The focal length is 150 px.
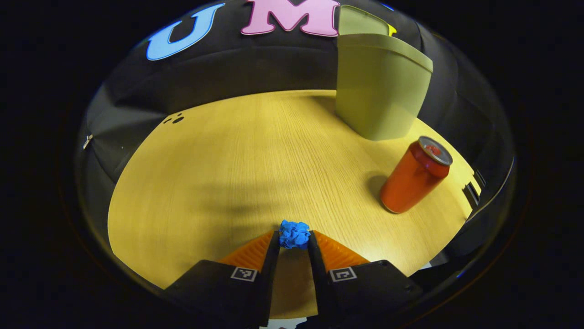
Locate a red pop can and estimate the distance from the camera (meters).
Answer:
[415, 176], 0.115 meters

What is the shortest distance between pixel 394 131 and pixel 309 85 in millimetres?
422

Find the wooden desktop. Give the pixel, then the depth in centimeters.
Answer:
(237,160), 24.1 centimeters

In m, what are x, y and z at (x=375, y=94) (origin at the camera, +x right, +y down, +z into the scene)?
(0.162, -0.162, 0.219)

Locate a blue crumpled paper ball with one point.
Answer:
[294,234]

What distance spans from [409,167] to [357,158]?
0.397 ft

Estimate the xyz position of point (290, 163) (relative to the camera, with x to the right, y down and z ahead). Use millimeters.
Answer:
(-3, -7, 236)

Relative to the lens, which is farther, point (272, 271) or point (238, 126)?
point (238, 126)

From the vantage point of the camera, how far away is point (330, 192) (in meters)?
0.19

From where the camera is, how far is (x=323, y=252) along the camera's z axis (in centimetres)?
9.1

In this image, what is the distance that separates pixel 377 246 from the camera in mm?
127

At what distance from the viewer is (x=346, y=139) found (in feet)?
0.94

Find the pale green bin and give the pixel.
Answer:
(381, 86)

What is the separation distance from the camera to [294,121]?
337 millimetres

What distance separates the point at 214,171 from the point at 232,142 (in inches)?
3.48

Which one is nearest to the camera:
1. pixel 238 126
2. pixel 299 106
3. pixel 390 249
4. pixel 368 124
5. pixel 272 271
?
pixel 272 271

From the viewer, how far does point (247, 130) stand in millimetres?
312

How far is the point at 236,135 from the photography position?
0.30 m

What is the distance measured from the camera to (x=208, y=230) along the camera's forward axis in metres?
0.15

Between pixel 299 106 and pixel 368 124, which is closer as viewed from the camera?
pixel 368 124

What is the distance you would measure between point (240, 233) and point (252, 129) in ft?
0.82
